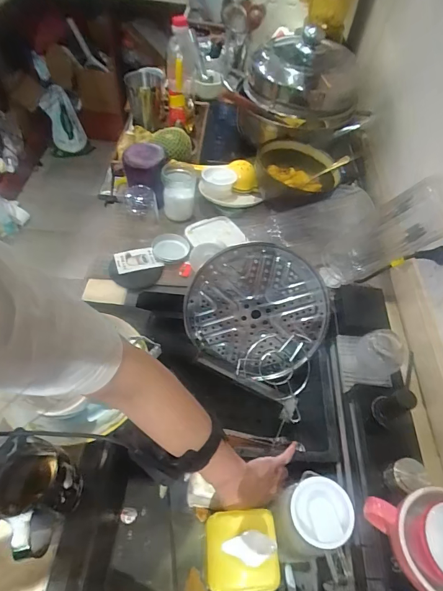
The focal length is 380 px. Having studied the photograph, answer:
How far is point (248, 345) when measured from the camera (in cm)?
67.1

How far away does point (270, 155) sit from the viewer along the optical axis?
77.5 centimetres

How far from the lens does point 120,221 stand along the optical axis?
28.11 inches

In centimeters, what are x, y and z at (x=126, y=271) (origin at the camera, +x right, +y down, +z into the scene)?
(-16.4, -4.1, 65.2)

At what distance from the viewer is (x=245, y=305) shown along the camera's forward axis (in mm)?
651

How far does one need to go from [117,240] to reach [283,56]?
1.606 feet

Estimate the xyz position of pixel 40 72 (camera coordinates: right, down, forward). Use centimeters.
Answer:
(-76.3, -93.8, 159.6)

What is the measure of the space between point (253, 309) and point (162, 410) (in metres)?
0.336

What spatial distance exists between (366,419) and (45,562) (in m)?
0.447

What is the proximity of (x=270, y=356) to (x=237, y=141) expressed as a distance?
0.491 m

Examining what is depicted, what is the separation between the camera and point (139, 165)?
0.685 m

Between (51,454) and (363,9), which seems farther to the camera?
(363,9)

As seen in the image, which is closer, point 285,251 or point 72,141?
point 285,251

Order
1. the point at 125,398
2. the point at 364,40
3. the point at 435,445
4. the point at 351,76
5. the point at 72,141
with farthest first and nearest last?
1. the point at 72,141
2. the point at 364,40
3. the point at 351,76
4. the point at 435,445
5. the point at 125,398

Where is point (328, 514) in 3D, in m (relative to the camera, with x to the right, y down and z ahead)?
(0.125, 0.255, 0.442)

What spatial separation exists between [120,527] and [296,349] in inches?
15.99

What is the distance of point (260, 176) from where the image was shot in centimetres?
74.7

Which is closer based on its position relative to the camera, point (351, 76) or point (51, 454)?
point (51, 454)

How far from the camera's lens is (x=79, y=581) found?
455 mm

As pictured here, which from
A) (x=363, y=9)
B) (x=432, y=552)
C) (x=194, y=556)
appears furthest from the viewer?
(x=363, y=9)

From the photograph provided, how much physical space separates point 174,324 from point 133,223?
0.205 m

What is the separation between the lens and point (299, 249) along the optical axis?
683 mm

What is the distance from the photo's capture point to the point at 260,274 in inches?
25.06
